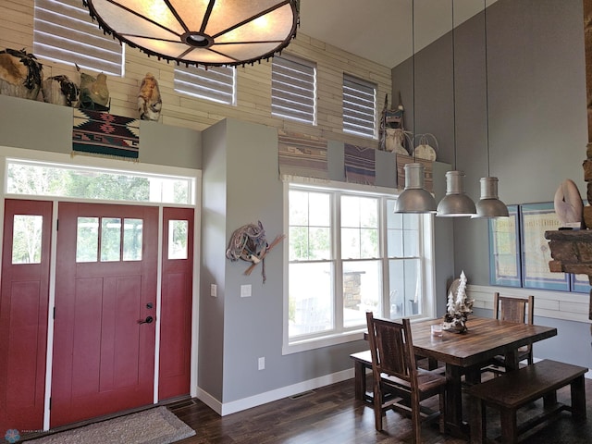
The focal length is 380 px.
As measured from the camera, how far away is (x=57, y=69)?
372cm

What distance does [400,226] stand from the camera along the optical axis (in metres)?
5.29

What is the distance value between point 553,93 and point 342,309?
3.77 m

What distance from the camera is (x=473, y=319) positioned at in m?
4.39

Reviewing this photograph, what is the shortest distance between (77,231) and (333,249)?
8.78ft

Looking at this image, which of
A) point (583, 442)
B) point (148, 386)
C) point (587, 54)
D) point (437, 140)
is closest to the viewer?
point (587, 54)

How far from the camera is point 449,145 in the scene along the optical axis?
5.84 m

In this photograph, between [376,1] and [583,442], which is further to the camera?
[376,1]

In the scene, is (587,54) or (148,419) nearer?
(587,54)

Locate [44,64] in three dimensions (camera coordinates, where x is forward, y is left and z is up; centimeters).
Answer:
(367, 244, 153)

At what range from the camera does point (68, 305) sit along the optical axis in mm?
3367

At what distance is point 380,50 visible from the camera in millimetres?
6023

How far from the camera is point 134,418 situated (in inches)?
135

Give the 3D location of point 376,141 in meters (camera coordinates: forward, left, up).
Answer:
(6.17, -1.31, 1.32)

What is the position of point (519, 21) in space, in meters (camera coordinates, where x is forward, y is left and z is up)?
(5.08, -3.01, 2.70)

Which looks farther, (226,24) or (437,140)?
(437,140)

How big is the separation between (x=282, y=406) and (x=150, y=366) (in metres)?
1.36

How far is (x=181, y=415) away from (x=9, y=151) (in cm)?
275

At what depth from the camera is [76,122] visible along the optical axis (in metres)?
3.39

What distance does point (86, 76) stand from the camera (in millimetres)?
3561

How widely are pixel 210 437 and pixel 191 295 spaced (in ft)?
4.64

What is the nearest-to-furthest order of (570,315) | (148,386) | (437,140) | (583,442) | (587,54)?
(587,54) < (583,442) < (148,386) < (570,315) < (437,140)

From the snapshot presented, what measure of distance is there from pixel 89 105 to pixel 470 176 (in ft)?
16.4
